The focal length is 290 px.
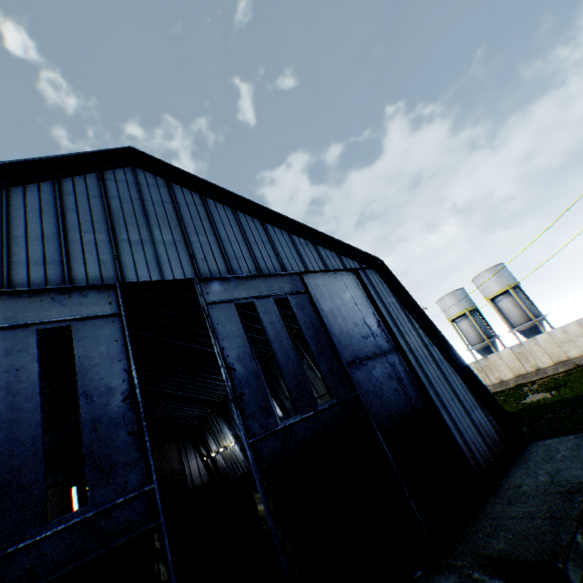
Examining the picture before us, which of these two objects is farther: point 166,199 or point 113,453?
point 166,199

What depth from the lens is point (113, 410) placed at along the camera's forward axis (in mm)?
6957

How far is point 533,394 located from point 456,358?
16067 millimetres

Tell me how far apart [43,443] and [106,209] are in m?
7.29

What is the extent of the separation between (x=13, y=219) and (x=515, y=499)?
18.1 metres

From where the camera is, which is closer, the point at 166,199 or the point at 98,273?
the point at 98,273

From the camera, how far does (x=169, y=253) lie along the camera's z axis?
10.3m

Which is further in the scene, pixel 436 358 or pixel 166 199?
pixel 436 358

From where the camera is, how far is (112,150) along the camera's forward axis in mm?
11219

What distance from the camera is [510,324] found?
35.9 metres

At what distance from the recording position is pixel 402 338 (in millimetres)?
14023

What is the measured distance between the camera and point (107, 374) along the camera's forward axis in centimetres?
730

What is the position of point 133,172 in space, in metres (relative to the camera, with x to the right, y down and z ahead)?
(-6.29, -4.73, 11.60)

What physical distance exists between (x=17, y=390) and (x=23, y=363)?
62cm

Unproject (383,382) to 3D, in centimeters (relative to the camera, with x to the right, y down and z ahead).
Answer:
(372, 368, 1184)

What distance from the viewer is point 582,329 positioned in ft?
85.3

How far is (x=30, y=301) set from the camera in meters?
7.37

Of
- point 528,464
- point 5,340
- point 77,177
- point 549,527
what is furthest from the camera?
point 528,464

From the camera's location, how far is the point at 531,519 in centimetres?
849

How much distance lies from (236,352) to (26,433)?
16.6 ft

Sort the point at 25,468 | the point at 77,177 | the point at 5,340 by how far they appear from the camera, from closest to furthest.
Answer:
1. the point at 25,468
2. the point at 5,340
3. the point at 77,177

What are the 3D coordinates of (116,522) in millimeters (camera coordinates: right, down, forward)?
(-3586, 4722, 5961)

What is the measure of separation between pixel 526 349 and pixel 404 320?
23346 mm
